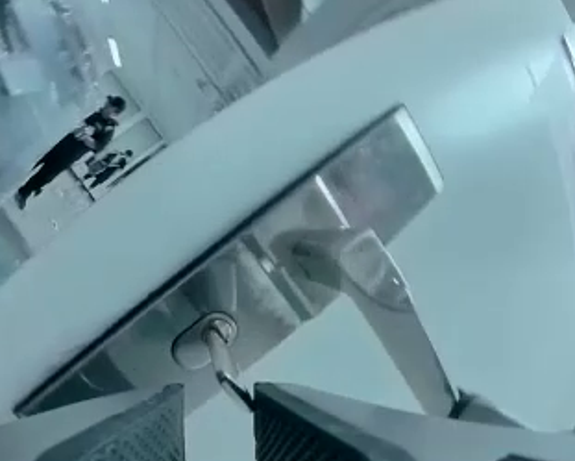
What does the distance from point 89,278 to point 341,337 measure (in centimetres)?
17.2

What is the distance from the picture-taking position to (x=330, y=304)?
17.5 cm

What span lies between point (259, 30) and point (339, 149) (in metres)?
2.19

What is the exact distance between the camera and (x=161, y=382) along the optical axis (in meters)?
0.14

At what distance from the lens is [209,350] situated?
0.448 ft

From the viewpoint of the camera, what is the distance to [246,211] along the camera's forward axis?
0.527 ft

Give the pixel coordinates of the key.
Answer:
(226,376)

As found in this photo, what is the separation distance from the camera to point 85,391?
117mm

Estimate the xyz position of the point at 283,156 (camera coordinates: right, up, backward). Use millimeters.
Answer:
(-2, 45, -171)

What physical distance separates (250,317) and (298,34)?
2108 millimetres

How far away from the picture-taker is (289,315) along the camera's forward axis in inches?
6.52

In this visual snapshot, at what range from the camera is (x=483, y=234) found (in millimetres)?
265

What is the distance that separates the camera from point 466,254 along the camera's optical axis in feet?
0.83

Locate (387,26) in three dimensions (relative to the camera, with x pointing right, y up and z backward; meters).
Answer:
(0.092, 0.173, -0.216)

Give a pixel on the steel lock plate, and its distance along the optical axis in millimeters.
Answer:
(379,176), 194 millimeters

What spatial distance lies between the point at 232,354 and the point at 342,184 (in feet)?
0.41

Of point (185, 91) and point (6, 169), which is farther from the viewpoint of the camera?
point (185, 91)

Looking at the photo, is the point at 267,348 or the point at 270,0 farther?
the point at 270,0

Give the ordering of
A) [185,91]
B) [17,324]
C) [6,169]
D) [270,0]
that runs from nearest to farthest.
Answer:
[17,324]
[6,169]
[270,0]
[185,91]
